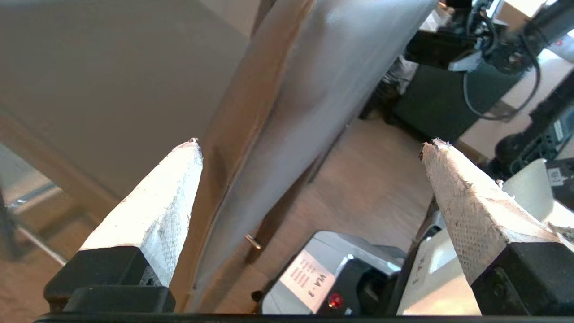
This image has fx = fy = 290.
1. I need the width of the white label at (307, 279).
101 millimetres.
